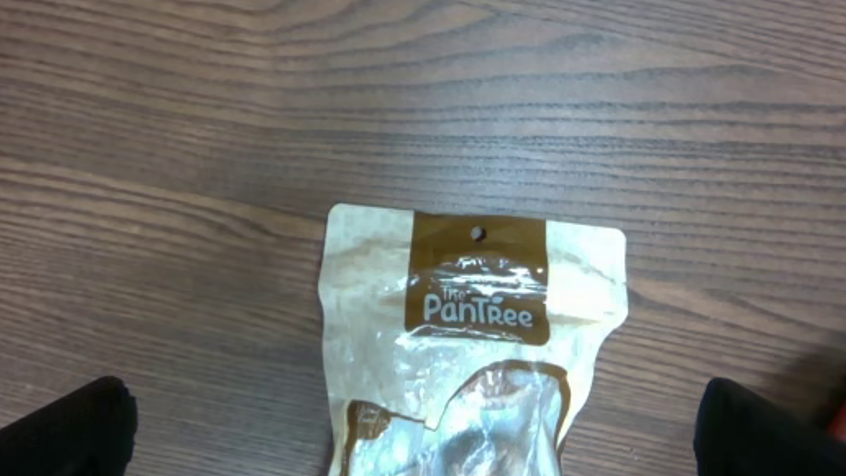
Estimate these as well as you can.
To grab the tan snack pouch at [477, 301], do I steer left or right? Right
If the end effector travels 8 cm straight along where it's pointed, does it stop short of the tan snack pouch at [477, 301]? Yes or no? Yes
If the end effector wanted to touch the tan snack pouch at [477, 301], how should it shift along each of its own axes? Right: 3.4 cm; down: 7.8 cm; forward: 14.6 cm
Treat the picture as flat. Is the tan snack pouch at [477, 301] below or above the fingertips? Above
